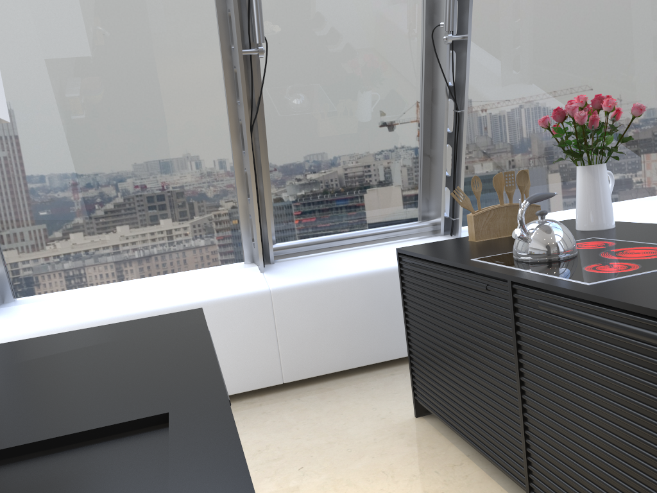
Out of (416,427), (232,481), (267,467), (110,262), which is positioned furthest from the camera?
(110,262)

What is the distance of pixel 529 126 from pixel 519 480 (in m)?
2.76

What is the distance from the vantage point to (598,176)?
2.46m

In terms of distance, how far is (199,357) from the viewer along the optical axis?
1.35m

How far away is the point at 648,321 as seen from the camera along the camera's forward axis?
1303 mm

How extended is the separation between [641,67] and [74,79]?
3.82m

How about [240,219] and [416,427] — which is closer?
[416,427]

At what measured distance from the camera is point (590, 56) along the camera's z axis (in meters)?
3.98

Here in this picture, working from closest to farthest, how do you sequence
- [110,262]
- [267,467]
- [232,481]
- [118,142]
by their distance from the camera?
[232,481]
[267,467]
[118,142]
[110,262]

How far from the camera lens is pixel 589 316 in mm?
1491

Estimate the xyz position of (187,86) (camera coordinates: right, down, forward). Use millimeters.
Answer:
(-816, -923, 3280)

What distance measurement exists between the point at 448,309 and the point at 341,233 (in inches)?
61.9

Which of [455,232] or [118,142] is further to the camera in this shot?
[455,232]

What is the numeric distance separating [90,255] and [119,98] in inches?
38.1

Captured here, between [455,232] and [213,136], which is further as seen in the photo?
[455,232]

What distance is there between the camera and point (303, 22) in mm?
3338

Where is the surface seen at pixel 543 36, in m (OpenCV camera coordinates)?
(1.44, -1.41, 3.82)

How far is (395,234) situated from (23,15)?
98.2 inches

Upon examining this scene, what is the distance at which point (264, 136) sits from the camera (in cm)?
349

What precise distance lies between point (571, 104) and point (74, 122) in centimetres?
259

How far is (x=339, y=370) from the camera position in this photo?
3.47m

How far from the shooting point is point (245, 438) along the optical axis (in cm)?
285

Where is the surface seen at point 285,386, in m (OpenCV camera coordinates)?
(-0.26, 0.86, 3.49)
